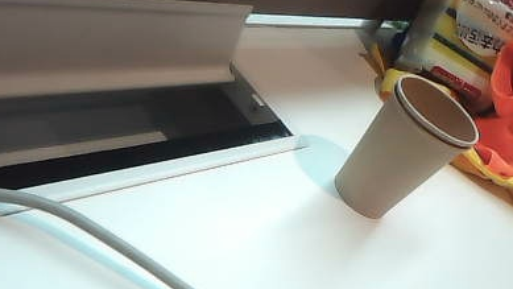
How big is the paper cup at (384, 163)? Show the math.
Actual size ≈ 11.6 cm
Edges: (346, 202), (450, 98)
Apparent size = sqrt((450 - 346)^2 + (202 - 98)^2) = 147 px
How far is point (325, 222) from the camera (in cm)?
45.6
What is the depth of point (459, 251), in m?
0.54
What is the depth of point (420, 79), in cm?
46.5
